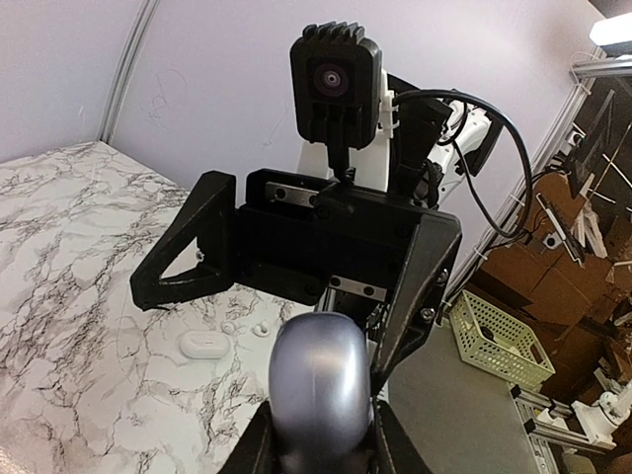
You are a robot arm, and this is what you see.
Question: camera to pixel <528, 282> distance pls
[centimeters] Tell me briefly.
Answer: Pixel <528, 282> is at a depth of 198 centimeters.

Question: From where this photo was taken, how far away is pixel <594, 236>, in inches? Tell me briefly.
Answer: Along the camera's viewing axis, pixel <594, 236> is 73 inches out.

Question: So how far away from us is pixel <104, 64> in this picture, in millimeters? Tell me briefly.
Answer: From where the picture was taken, pixel <104, 64> is about 619 millimeters away.

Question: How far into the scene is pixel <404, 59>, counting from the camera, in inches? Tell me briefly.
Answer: Pixel <404, 59> has a depth from the camera of 25 inches.

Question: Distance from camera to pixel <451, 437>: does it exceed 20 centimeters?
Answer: Yes

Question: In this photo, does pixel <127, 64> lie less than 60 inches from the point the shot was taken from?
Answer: Yes

